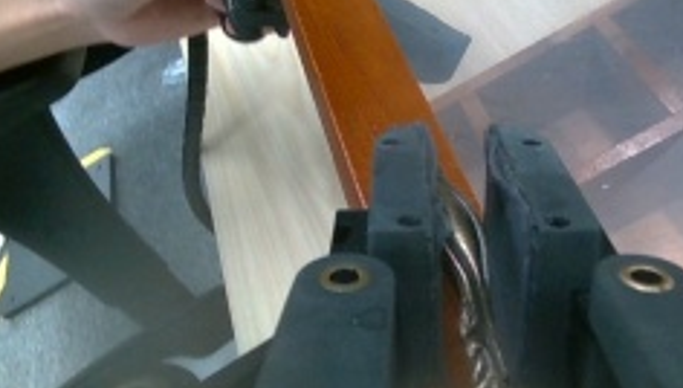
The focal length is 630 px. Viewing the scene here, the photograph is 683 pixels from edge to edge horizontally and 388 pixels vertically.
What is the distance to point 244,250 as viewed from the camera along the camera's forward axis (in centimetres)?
35.7

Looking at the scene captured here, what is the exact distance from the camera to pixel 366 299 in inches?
2.76

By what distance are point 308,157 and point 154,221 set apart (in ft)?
4.34

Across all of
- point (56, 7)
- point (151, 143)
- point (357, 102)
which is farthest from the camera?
point (151, 143)

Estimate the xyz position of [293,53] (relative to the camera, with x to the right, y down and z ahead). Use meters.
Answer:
(-0.031, -0.094, 0.420)

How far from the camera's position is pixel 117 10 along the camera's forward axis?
274 millimetres

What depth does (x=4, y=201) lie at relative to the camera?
0.46m

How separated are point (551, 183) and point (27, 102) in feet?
1.20

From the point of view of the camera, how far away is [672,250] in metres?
0.15

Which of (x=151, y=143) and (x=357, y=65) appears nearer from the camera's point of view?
(x=357, y=65)

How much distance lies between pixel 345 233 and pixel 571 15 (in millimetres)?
152

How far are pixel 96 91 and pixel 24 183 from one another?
172.0 cm

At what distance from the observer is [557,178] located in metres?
0.09

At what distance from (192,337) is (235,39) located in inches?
14.75

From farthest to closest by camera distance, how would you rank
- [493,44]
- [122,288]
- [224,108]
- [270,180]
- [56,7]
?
[122,288] → [224,108] → [270,180] → [56,7] → [493,44]

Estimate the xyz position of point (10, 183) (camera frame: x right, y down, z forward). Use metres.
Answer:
(-0.223, -0.008, 0.449)

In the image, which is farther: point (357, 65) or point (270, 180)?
point (270, 180)

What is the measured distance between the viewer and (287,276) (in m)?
0.33

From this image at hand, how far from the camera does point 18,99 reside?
377 millimetres

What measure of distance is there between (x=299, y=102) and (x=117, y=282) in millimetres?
266

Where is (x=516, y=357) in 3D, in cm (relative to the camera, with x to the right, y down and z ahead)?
(2.4, 2.2, 8.7)

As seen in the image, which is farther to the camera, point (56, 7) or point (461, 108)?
point (56, 7)

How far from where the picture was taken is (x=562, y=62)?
0.628 feet
